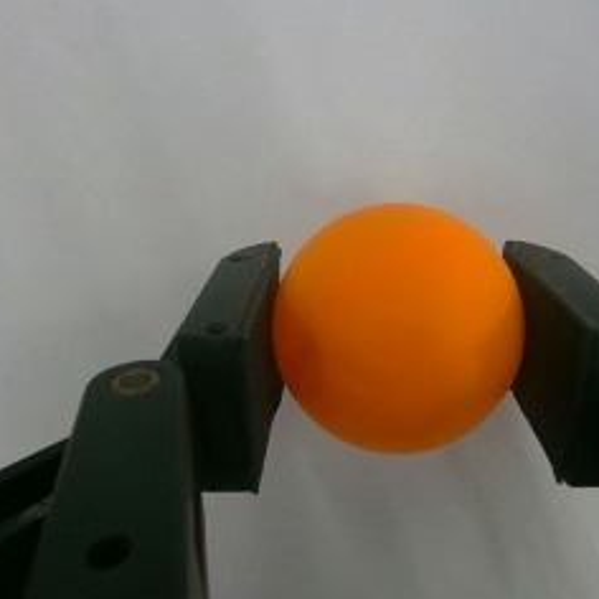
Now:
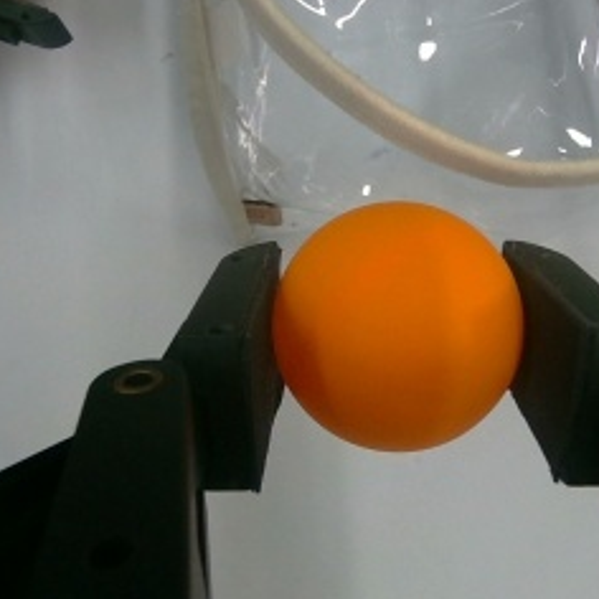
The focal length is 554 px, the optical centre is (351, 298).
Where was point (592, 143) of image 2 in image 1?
out of view
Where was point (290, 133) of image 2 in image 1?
out of view
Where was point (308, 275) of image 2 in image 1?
moved
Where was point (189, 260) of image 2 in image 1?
out of view
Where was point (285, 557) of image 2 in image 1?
[111, 112]
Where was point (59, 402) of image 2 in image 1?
out of view
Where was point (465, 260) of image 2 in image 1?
moved
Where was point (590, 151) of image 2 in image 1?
out of view
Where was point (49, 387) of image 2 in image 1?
out of view
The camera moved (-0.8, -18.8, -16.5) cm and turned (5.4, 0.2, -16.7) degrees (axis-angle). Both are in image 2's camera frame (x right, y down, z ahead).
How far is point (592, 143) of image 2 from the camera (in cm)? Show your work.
Same point in image 1: out of view, so can't triangulate
Estimated depth ≈ 31.9 cm
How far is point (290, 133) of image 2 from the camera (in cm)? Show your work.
Same point in image 1: out of view, so can't triangulate
Estimated depth ≈ 32.7 cm
